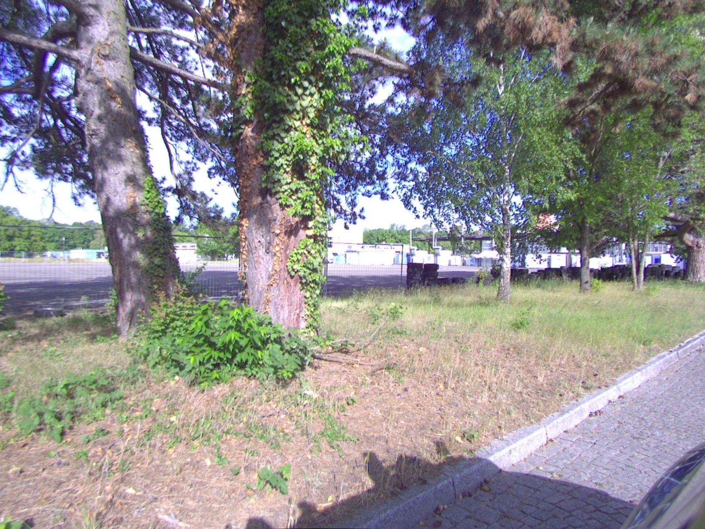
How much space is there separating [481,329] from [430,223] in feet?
25.2

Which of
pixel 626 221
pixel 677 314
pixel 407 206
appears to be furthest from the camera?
pixel 626 221

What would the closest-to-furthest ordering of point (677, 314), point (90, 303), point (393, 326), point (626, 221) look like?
point (393, 326)
point (90, 303)
point (677, 314)
point (626, 221)

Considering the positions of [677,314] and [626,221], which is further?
[626,221]

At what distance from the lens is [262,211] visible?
14.7ft

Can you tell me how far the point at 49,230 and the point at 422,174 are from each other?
10.00m

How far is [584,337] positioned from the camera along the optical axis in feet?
22.5

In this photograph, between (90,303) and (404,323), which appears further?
(90,303)

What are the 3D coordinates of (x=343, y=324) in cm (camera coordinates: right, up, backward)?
(-16, -94, -718)

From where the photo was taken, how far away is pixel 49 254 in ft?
33.2

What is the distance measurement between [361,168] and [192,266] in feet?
18.4

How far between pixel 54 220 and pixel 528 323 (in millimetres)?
11295

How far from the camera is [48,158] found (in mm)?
10494

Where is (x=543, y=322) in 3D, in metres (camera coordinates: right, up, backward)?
(3.19, -0.92, -7.58)

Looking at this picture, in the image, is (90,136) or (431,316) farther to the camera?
(431,316)

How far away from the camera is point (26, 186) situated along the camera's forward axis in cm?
903

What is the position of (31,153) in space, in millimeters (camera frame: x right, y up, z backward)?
(-9326, 3095, -12078)

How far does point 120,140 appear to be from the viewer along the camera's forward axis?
18.2 feet

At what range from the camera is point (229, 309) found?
13.2ft

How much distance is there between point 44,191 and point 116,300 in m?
7.11

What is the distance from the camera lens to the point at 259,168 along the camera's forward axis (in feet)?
15.2

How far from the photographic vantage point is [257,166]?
4645 mm

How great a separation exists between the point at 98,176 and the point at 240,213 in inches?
90.7
